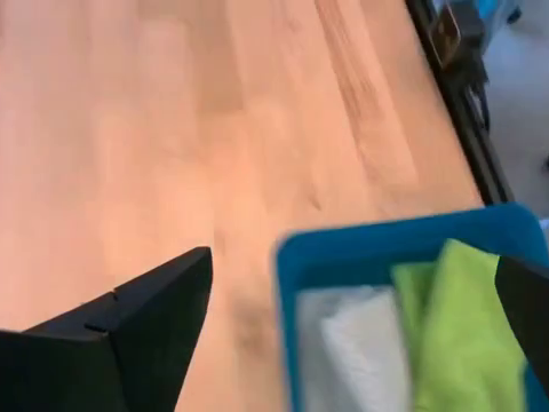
The Euclidean distance from the gripper fingertips to the bin at pixel (392, 232) is 19.0 centimeters.
